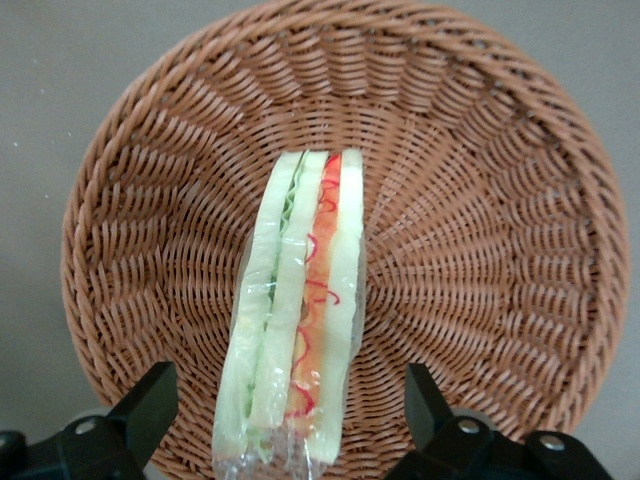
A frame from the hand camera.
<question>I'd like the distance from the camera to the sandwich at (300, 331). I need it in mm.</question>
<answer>152</answer>
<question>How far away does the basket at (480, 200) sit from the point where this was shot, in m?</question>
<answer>0.232</answer>
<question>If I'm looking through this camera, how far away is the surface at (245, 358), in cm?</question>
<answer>14.6</answer>
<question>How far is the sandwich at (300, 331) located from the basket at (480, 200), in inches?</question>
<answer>5.7</answer>
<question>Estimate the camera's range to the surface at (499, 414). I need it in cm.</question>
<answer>23.0</answer>
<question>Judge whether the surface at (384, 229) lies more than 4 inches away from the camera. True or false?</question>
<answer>True.</answer>
